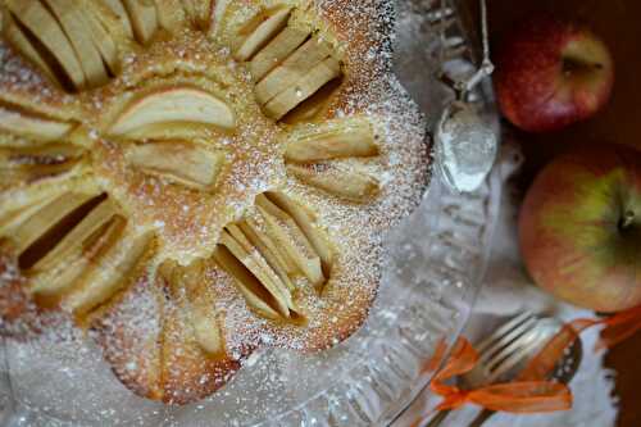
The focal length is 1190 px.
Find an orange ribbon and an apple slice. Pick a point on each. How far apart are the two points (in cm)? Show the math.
Orange ribbon: pixel (494, 393), depth ≈ 70.3 cm
Apple slice: pixel (173, 110), depth ≈ 56.3 cm
Offset in the image plane ≈ 23.1 cm
Depth offset = 70.3 − 56.3 = 14.0 cm
Distance = √(offset in the image plane² + depth offset²) = √(23.1² + 14.0²) = 27.0 cm
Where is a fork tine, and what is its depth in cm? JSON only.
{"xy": [507, 340], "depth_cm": 71.6}
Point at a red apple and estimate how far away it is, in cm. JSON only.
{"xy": [551, 75], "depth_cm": 67.4}
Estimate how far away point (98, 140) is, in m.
0.549
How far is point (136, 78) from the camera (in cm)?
55.2
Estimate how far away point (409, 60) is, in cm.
67.5
